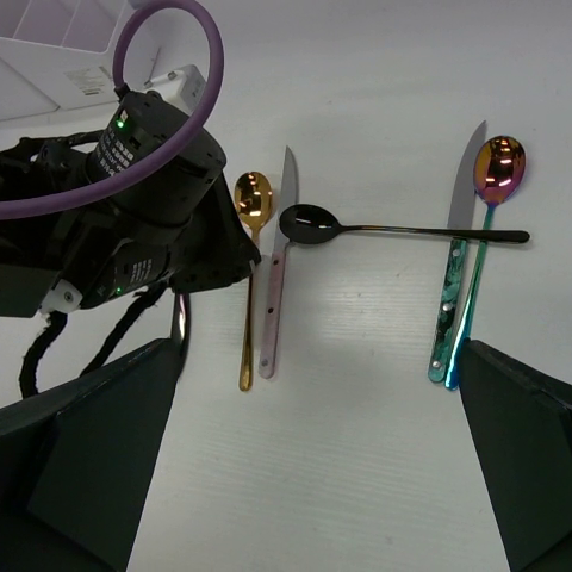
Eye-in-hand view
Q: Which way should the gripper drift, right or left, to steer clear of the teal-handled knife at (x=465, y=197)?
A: left
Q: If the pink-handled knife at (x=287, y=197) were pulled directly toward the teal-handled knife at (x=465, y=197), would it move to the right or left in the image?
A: right
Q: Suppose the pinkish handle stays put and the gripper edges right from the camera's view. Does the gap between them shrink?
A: no
